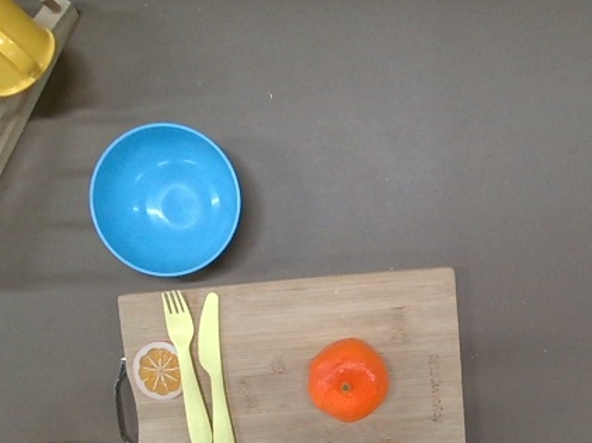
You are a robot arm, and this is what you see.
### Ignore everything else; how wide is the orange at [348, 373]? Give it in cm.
7.0 centimeters

